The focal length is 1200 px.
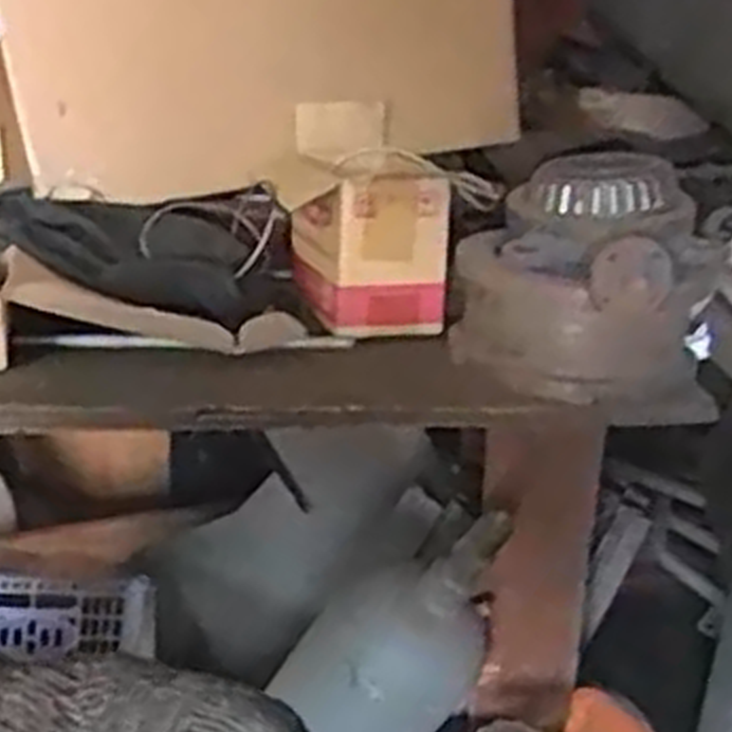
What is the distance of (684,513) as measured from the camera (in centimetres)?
141.7

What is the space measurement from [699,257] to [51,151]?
2.163 ft

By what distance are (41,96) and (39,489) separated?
3.624ft

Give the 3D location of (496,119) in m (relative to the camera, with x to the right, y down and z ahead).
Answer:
(0.134, -0.253, 1.286)

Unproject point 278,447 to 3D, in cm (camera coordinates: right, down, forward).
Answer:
(-11.8, 11.0, 161.2)

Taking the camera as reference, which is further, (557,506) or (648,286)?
(557,506)

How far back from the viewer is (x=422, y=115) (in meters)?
1.30

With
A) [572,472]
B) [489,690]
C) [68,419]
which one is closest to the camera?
[68,419]

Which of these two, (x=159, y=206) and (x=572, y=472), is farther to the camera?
(x=159, y=206)

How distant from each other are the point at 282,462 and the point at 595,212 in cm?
70.0

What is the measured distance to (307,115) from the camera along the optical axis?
132.9 cm

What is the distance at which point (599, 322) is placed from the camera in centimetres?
99.7

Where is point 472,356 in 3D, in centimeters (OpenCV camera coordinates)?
(9.5, -0.7, 108.3)

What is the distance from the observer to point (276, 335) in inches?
41.69

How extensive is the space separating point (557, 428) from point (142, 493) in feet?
4.29

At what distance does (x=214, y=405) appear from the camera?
0.98 metres

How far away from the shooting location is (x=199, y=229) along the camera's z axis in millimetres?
1215

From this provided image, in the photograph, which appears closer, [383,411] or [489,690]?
[383,411]

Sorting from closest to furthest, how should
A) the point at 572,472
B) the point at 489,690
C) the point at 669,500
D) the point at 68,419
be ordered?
the point at 68,419 < the point at 572,472 < the point at 489,690 < the point at 669,500

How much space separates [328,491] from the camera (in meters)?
1.62

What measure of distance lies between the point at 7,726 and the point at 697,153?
149.4 cm

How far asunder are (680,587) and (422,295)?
0.54 m

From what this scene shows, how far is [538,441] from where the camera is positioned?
3.468ft
